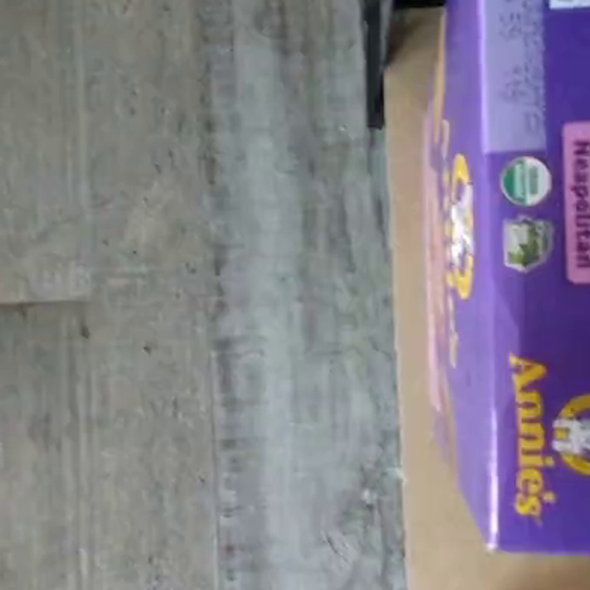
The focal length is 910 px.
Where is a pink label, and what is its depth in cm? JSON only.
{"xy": [581, 137], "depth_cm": 18.1}
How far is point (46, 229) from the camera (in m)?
0.46
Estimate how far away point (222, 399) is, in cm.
45.2
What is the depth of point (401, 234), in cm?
38.7
